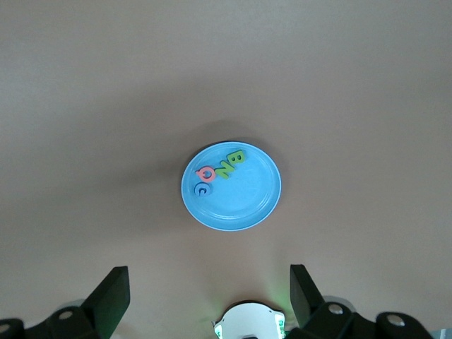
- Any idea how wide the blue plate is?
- 19.6 cm
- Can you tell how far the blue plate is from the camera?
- 55.6 cm
